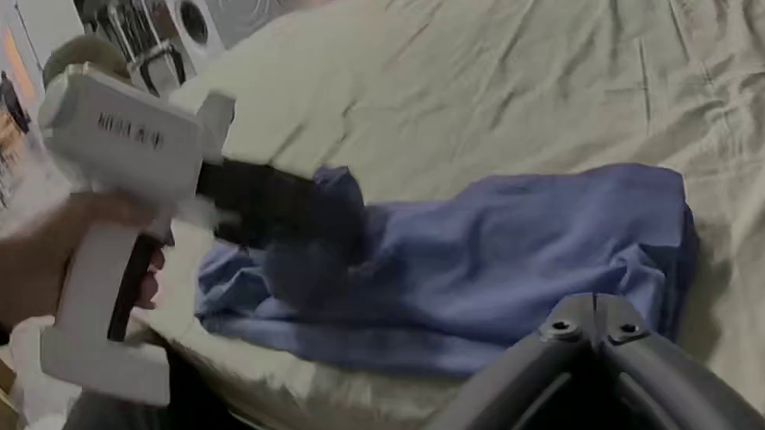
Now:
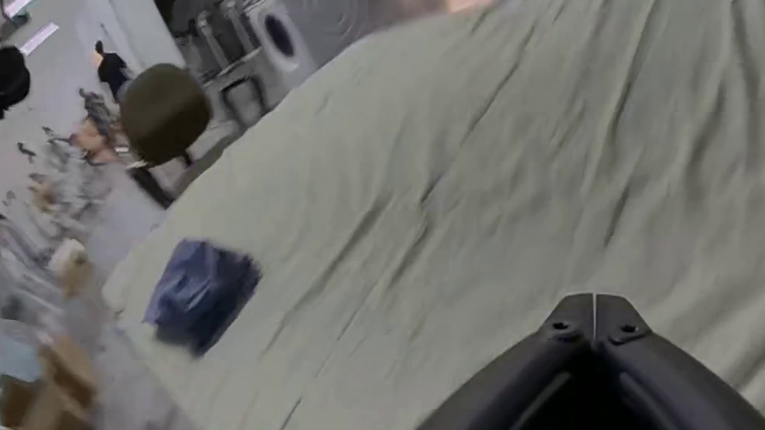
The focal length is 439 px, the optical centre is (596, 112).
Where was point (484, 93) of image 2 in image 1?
[397, 45]
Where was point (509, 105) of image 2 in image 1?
[418, 51]
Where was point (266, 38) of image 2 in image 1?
[180, 24]
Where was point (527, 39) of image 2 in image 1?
[436, 8]
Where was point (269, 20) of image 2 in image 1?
[185, 5]
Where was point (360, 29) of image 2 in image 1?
[270, 21]
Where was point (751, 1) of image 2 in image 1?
out of view
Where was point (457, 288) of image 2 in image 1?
[370, 167]
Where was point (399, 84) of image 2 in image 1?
[319, 45]
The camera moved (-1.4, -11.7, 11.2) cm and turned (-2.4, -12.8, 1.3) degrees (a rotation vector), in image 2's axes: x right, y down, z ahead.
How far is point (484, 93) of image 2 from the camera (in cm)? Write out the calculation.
Same point in image 1: (397, 45)
Lens distortion: too large to triangulate
Estimated depth ≈ 67.7 cm
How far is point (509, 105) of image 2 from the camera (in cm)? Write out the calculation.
Same point in image 1: (418, 51)
Lens distortion: too large to triangulate
Estimated depth ≈ 61.8 cm
